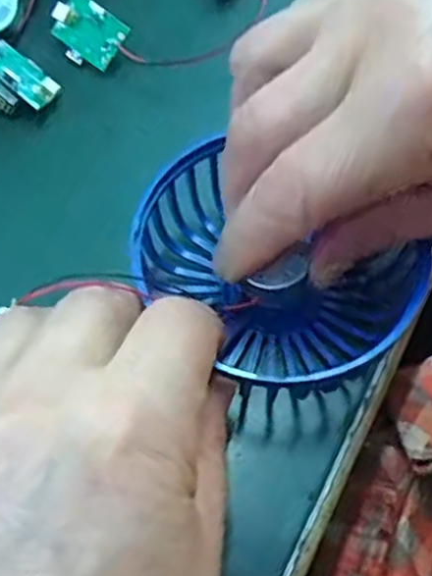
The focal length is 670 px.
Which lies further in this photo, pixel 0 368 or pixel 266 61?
pixel 266 61

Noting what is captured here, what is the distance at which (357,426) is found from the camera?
213 millimetres

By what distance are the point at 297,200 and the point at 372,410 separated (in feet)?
0.269

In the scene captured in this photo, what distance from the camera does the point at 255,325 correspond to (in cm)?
22.3

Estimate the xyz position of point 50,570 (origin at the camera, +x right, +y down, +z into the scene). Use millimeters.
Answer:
(-32, 55, 127)

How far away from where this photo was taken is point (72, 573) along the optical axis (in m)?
0.127

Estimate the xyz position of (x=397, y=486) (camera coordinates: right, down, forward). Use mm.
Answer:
(90, 99, 329)

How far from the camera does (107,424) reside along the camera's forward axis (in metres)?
0.136

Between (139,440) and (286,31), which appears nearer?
(139,440)

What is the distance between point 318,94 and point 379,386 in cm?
9.8

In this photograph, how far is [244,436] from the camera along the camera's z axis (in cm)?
22.1

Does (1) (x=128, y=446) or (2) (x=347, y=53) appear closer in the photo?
(1) (x=128, y=446)

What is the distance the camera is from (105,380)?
144mm

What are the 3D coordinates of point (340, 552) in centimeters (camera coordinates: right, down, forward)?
(6.3, 13.4, 33.3)

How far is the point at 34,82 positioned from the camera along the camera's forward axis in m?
0.265

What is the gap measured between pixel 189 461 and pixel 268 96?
0.323ft

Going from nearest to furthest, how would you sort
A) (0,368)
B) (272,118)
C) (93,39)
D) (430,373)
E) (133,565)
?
(133,565) < (0,368) < (272,118) < (93,39) < (430,373)

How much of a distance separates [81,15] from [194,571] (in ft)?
0.737

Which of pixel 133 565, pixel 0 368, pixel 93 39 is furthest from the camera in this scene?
pixel 93 39

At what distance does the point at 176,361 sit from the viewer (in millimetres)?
154

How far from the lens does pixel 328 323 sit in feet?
0.732

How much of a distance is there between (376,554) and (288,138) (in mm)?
221

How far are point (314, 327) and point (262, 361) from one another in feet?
0.069
